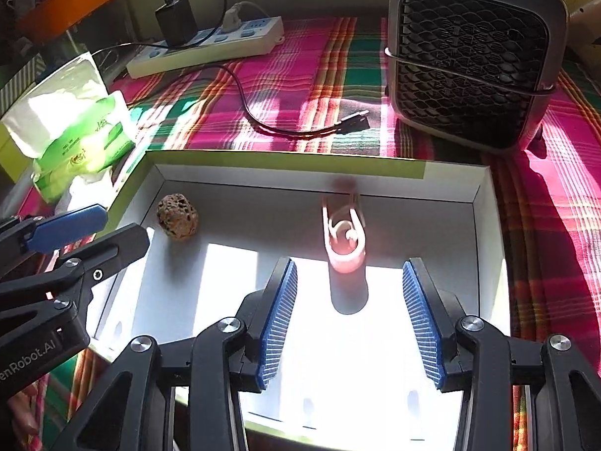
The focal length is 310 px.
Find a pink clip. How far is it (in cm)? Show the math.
Location: (345, 236)
Edge pixels: (340, 208), (350, 272)
Apparent size = √((350 - 340)² + (272 - 208)²) = 65 px
Real size ≈ 3.6 cm
Depth = focal length × real size / apparent size = 310 × 3.6 / 65 = 17.2 cm
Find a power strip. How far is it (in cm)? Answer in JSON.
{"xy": [256, 36], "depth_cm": 33.2}
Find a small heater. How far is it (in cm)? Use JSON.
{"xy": [477, 32], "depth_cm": 14.8}
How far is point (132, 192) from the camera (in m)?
0.185
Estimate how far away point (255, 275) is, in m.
0.168
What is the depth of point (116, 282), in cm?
16.4
